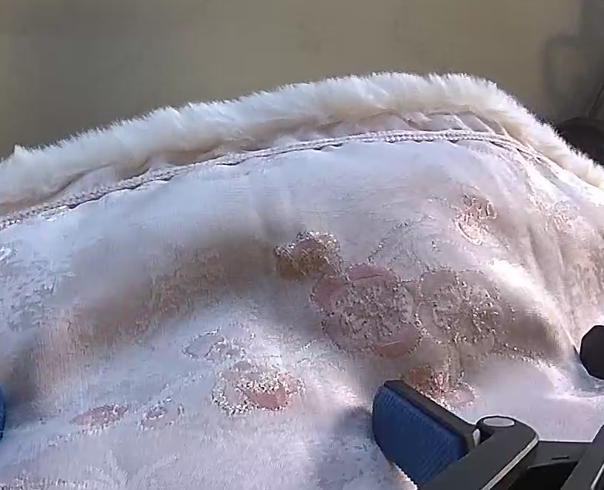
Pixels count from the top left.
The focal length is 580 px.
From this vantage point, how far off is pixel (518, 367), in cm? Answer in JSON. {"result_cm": 17.6}
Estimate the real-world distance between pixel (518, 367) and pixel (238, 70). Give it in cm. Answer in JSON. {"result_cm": 126.7}
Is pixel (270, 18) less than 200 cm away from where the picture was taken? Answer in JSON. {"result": true}
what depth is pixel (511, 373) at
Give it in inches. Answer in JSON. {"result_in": 6.9}
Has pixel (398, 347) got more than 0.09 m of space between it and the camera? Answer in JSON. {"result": true}
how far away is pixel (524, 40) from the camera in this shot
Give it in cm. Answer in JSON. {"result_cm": 152.2}
